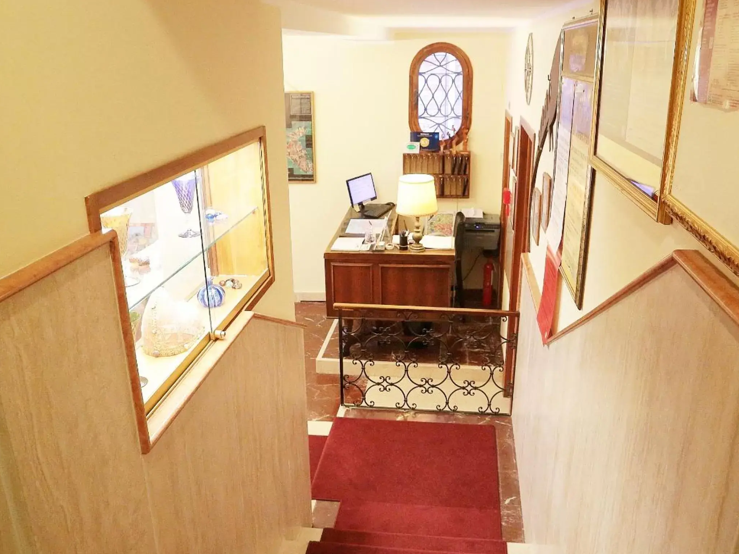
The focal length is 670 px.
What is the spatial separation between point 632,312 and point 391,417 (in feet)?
12.1

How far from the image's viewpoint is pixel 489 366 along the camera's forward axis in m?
5.60

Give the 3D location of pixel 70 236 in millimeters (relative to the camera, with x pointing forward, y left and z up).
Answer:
(1431, 634, 87)

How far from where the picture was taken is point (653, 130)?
1.73 meters

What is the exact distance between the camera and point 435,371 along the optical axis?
5942 millimetres

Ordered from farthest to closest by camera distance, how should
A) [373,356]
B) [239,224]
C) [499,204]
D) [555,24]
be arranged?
[499,204] → [373,356] → [555,24] → [239,224]

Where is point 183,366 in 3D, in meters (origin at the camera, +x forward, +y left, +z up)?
(2.12, 0.59, -0.28)

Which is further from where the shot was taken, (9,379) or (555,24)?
(555,24)

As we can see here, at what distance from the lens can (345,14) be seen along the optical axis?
13.9ft

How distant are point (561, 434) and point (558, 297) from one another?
71 cm

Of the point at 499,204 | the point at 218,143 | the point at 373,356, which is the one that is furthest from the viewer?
the point at 499,204

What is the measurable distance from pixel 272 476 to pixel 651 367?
6.51ft

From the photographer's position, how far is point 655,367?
1.65 meters

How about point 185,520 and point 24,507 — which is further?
point 185,520

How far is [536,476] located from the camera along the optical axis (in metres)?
3.71

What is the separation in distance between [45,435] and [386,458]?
3.69m

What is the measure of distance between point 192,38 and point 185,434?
1.21 m

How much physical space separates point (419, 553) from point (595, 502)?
1510mm

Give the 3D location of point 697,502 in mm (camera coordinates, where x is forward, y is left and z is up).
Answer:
(1328, -658, -453)

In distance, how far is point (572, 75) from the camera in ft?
9.92

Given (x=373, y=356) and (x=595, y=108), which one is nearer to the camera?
(x=595, y=108)

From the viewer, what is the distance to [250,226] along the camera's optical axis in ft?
9.47

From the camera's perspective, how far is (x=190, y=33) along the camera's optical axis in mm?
2018
